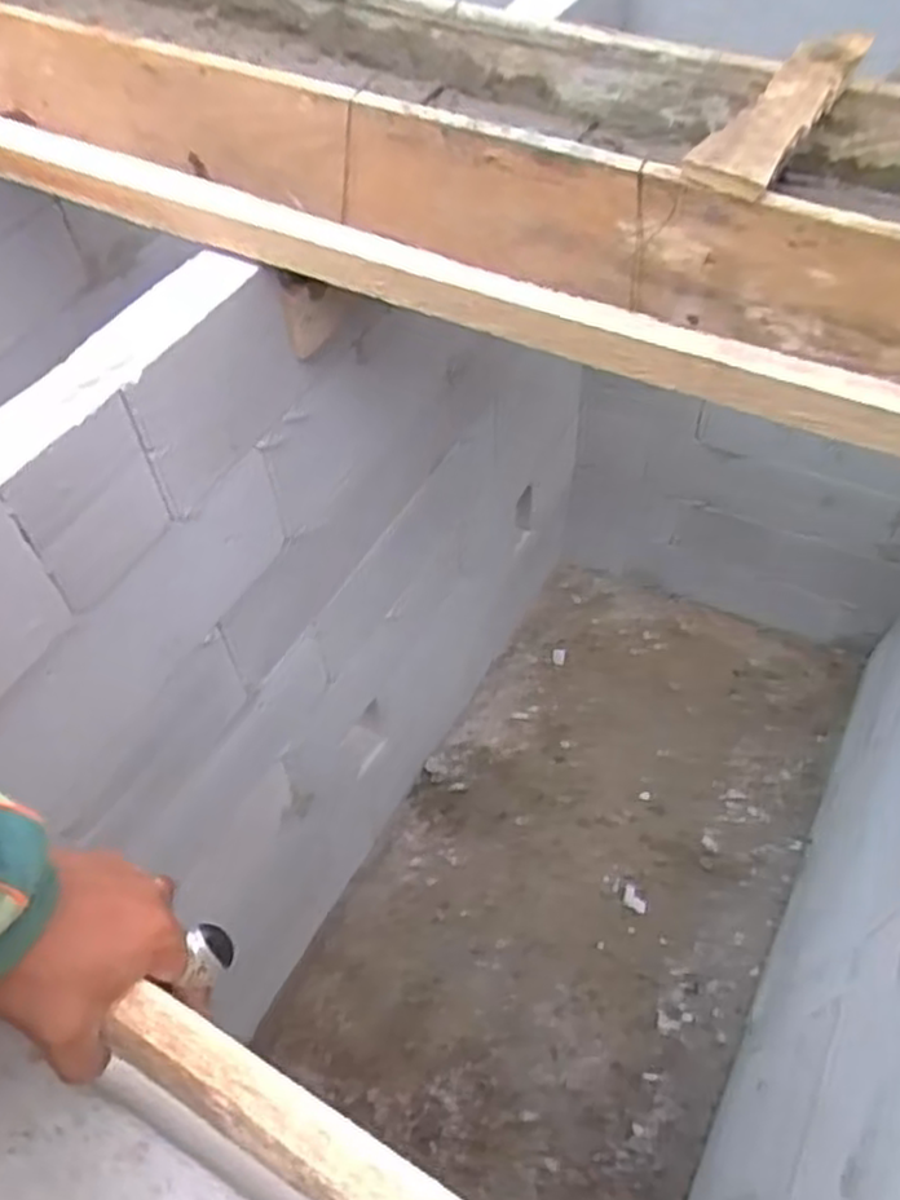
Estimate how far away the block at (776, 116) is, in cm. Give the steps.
Opposite edges: (710, 187), (869, 35)
Physical size: about 19.1 cm
Size in the image = sqrt((869 - 710)^2 + (187 - 35)^2) = 220 px
Focal length: about 890 px
Depth = focal length * physical size / size in the image = 890 * 19.1 / 220 = 77.3 cm
